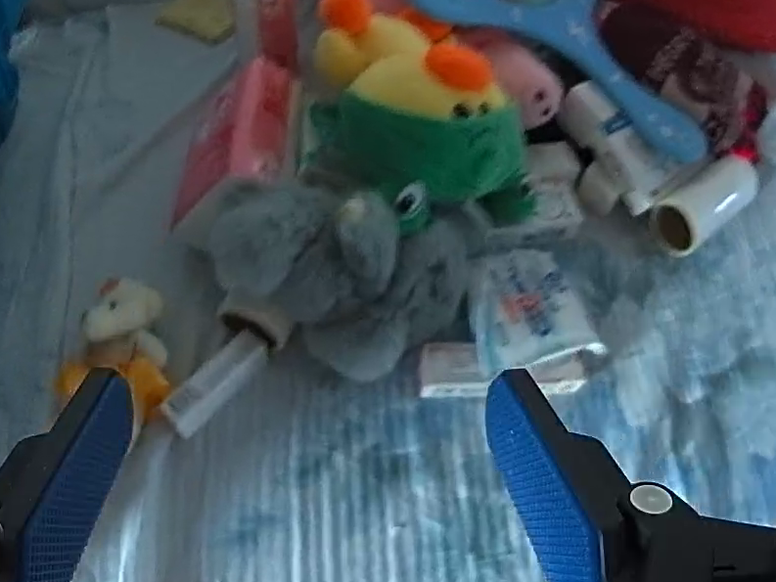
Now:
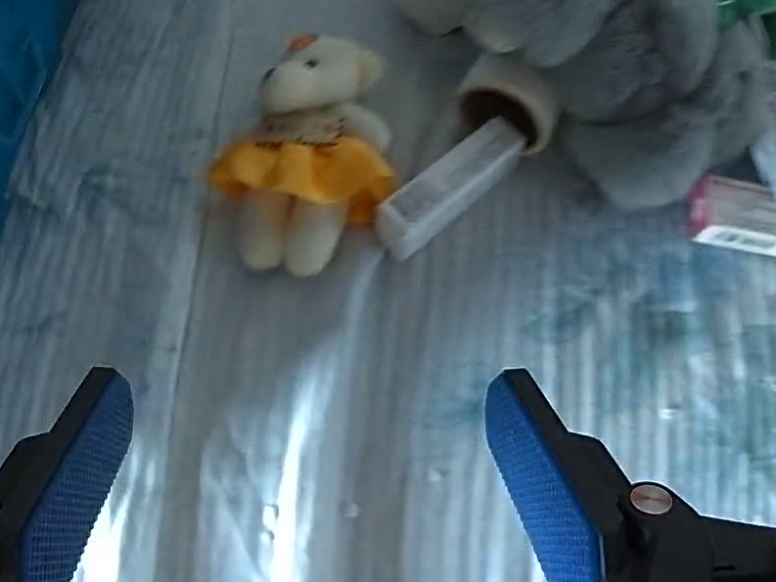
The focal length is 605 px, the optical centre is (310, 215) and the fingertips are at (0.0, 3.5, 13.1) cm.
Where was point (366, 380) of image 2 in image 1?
[166, 521]
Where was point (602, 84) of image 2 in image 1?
[307, 303]
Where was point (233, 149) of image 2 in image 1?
[70, 367]
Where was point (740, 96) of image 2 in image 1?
[434, 284]
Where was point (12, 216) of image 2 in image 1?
out of view
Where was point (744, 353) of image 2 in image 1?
[466, 478]
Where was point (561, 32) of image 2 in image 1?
[260, 277]
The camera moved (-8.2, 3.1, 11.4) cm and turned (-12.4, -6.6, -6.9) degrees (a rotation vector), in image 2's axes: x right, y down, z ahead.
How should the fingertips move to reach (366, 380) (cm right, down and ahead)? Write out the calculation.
In image 1: (166, 521)
Lens distortion: too large to triangulate
Depth by eye ≈ 23.1 cm
Right of the camera ≈ 2.2 cm
Down from the camera ≈ 6.5 cm
From the fingertips = (right, down, depth) − fingertips = (2.2, 6.5, 23.1) − (0.0, 3.5, 13.1) = (2.2, 3.0, 10.0) cm
Would the fingertips close on that exact spot? no
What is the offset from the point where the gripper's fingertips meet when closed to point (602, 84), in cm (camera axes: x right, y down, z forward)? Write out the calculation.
In image 1: (307, 303)
Lens distortion: too large to triangulate
Depth by eye ≈ 21.7 cm
Right of the camera ≈ 11.6 cm
Down from the camera ≈ -5.2 cm
From the fingertips = (right, down, depth) − fingertips = (11.6, -5.2, 21.7) − (0.0, 3.5, 13.1) = (11.6, -8.7, 8.6) cm
Would the fingertips close on that exact spot? no
